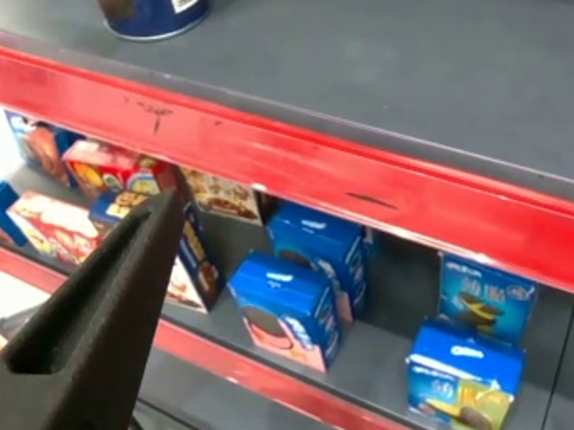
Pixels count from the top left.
Tell me the distance from the camera to the cracker box at (284, 294).
[A] 54 centimeters
[B] 94 centimeters
[A] 54 centimeters

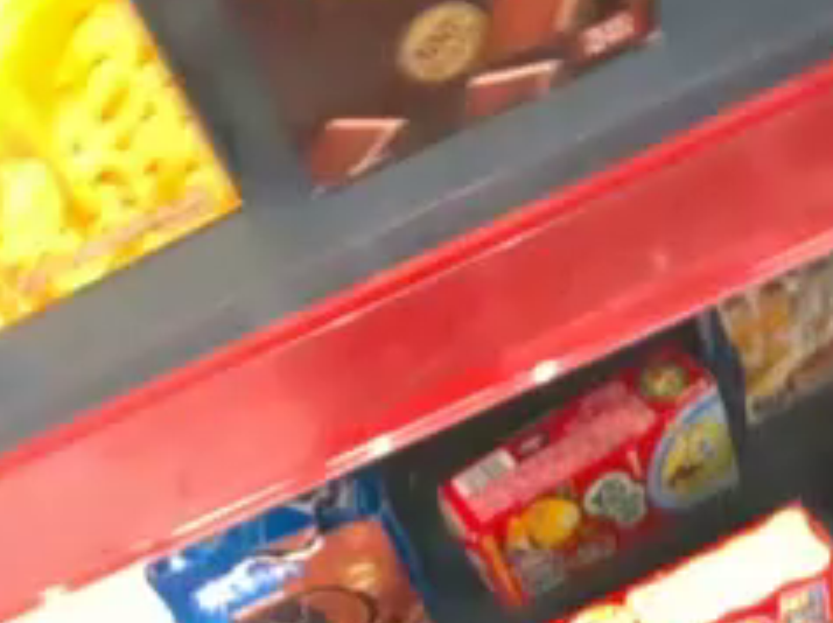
Tell me the distance from the camera to the cracker box at (624, 456).
[A] 58 centimeters
[B] 29 centimeters
[C] 14 centimeters
[D] 7 centimeters
[A] 58 centimeters

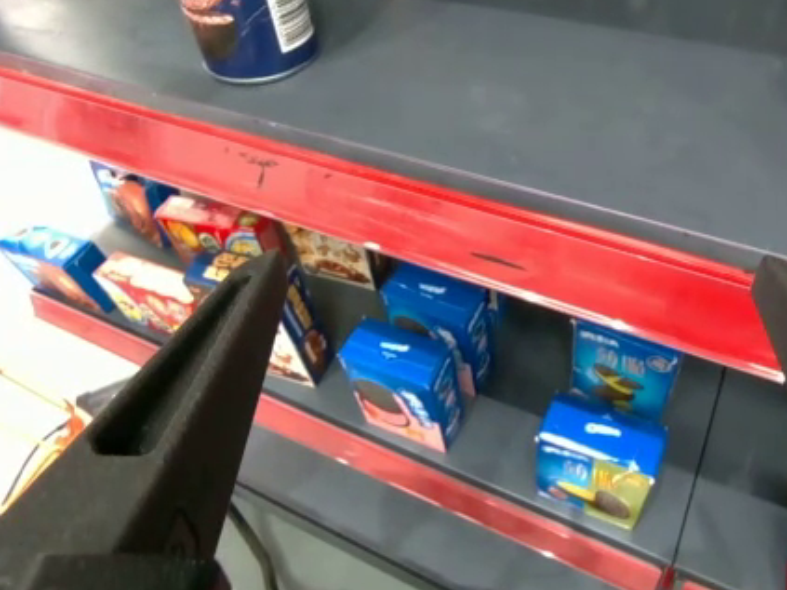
Tell me the distance from the camera to the cracker box at (399, 363).
[A] 54 centimeters
[B] 17 centimeters
[C] 30 centimeters
[D] 97 centimeters
[A] 54 centimeters

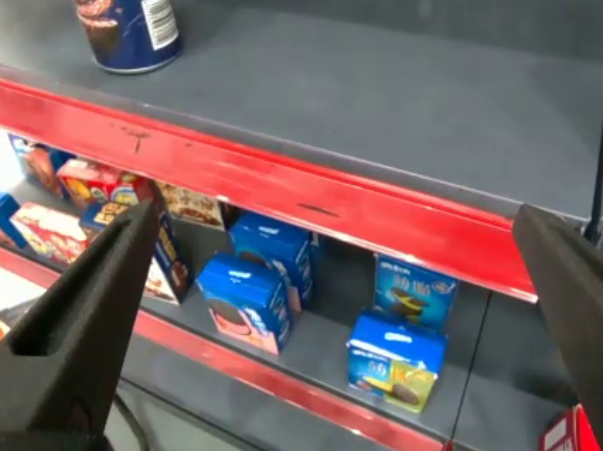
Tell me the distance from the camera to the cracker box at (395, 359).
[A] 96 centimeters
[B] 48 centimeters
[C] 24 centimeters
[D] 192 centimeters
[B] 48 centimeters

